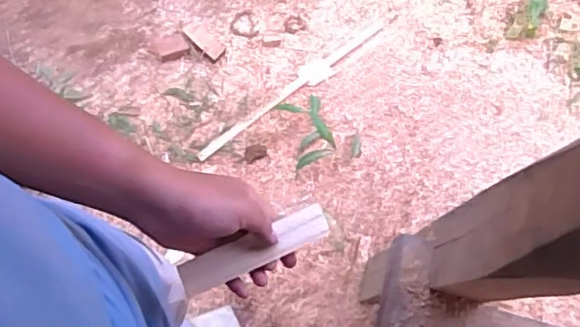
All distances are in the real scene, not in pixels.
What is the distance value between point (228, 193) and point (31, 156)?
160 millimetres

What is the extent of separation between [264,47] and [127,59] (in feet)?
1.415

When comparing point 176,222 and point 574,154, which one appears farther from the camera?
point 176,222

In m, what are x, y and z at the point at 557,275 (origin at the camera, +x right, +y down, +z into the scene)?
(0.181, 0.076, 0.399)

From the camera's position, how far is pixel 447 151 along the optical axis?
1484 millimetres

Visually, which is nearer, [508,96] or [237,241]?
[237,241]

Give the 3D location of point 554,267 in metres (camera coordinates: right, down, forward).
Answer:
(0.175, 0.069, 0.390)

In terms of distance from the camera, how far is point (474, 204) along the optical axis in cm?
54.9

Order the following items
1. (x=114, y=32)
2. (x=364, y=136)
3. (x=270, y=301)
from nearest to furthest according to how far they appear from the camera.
1. (x=270, y=301)
2. (x=364, y=136)
3. (x=114, y=32)

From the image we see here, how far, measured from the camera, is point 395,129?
1647 millimetres

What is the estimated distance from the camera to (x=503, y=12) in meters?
2.008

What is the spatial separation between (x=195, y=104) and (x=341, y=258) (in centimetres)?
68.7

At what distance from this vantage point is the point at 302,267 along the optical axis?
4.434 ft

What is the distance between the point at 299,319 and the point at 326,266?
0.170 metres

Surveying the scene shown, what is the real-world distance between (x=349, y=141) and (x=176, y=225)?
3.833 feet

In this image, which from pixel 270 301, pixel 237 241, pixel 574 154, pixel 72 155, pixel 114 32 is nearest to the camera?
pixel 574 154

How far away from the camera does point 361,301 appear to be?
1.102m

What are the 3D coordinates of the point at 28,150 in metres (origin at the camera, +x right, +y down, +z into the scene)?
(-0.202, -0.010, 0.456)

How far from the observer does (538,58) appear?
2002mm

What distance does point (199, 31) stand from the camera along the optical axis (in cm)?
189.2

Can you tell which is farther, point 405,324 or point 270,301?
point 270,301

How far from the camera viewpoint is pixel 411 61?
1.947 meters

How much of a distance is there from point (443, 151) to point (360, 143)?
0.235 meters
